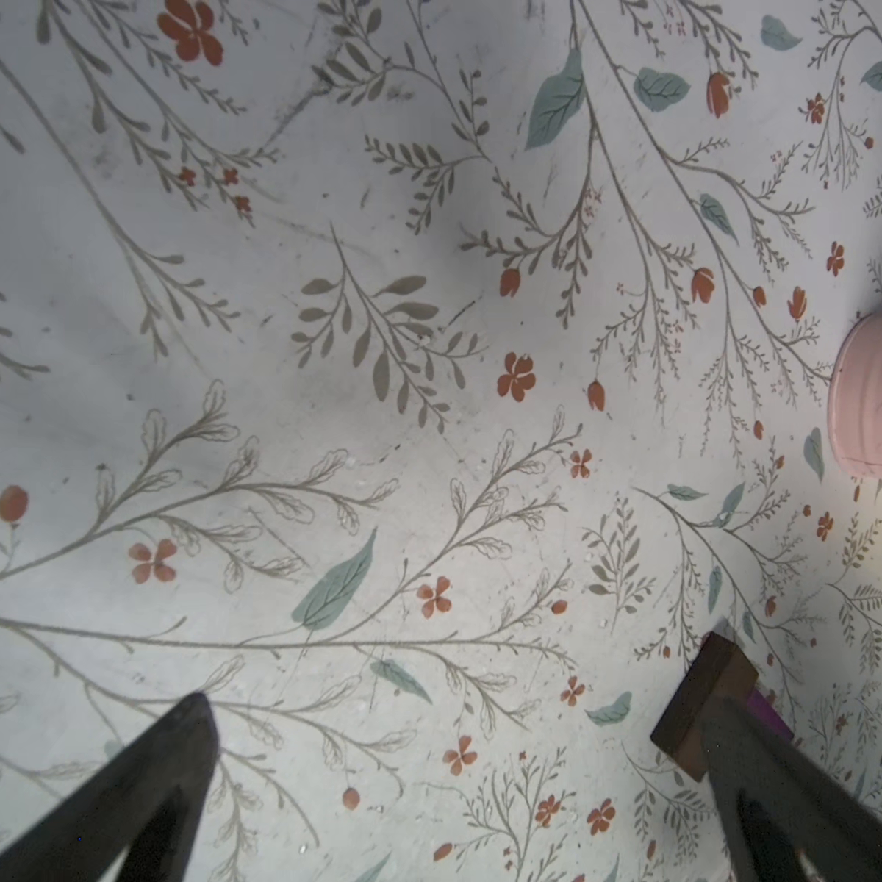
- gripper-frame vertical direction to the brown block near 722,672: down
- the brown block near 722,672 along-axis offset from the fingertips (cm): 10.3
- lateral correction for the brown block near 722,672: right
